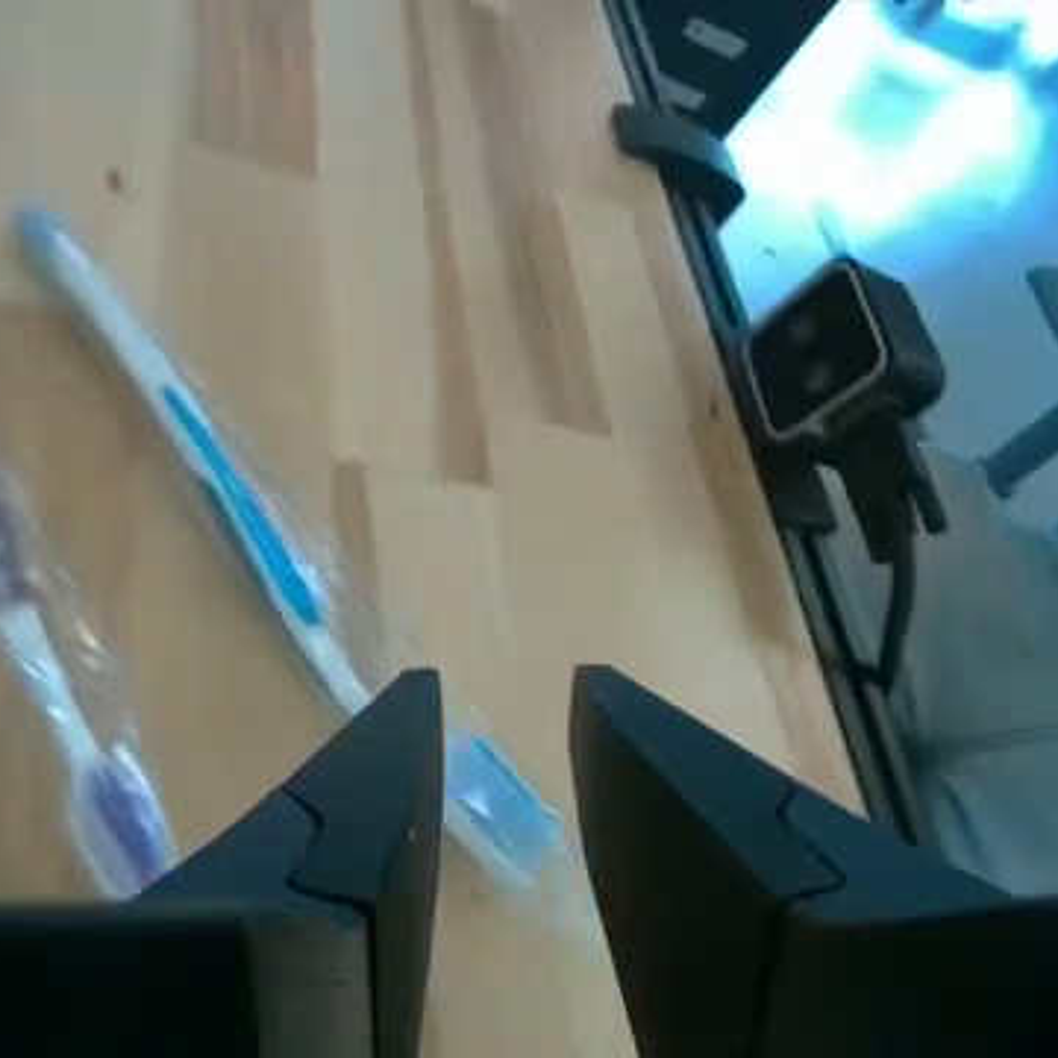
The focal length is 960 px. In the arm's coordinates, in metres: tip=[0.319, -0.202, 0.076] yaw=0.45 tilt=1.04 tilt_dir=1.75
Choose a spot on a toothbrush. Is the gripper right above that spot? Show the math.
Toothbrush: pixel (113, 806)
Spot straight below the gripper: (293, 897)
Offset right in the image ≈ -0.035 m
Offset up in the image ≈ 0.009 m
Image right, in the arm's axes = (cos(yaw), sin(yaw)) = (cos(0.45), sin(0.45)) = (0.900, 0.435)
Image up, in the arm's axes = (-sin(yaw), cos(yaw)) = (-0.435, 0.900)
Move = offset right * image right + offset up * image up = -0.035 * (0.900, 0.435) + 0.009 * (-0.435, 0.900) = (-0.035, -0.007) m
Target = tip + move = (0.319, -0.202) + (-0.035, -0.007) = (0.284, -0.209) m
Length of the move = sqrt((-0.035)^2 + (-0.007)^2) = 0.036 m
Lined up (within 0.02 m)? 0.036 >= 0.02, so no
